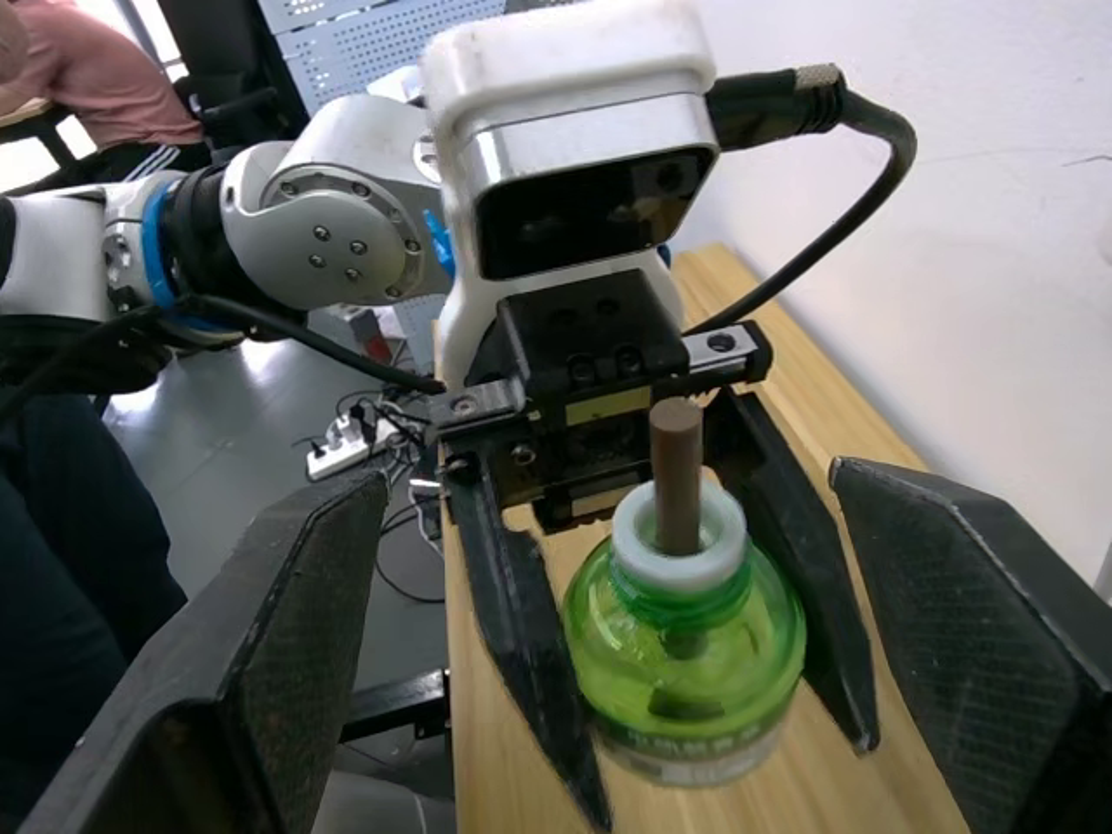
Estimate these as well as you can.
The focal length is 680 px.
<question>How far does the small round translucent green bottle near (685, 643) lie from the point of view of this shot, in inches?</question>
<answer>4.3 in</answer>
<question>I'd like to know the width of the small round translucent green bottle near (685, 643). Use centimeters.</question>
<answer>3.9 cm</answer>
